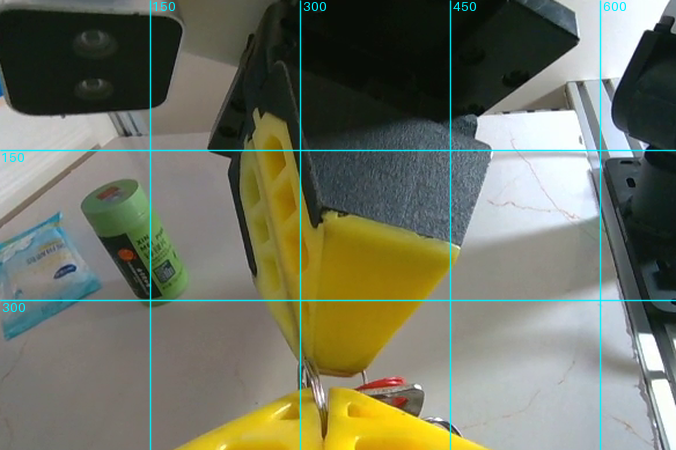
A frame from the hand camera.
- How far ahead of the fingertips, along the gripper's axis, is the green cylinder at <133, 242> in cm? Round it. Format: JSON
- {"result_cm": 26}
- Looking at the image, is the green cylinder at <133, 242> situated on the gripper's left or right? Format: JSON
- {"result": "left"}
